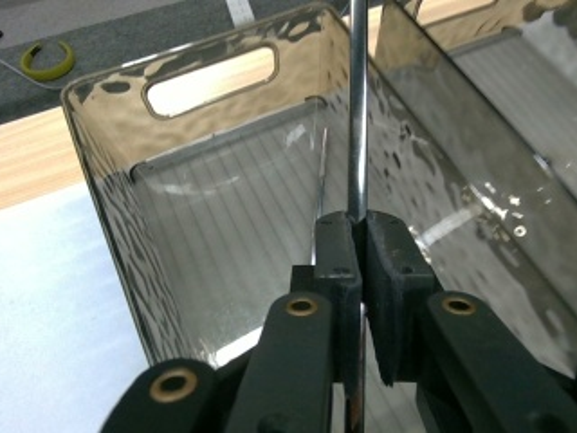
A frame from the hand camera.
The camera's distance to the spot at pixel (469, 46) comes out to thirty-two centimetres.
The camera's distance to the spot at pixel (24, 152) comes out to thirty centimetres.
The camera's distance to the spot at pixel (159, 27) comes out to one hundred thirty-one centimetres.
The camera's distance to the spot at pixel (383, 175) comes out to twenty-five centimetres.
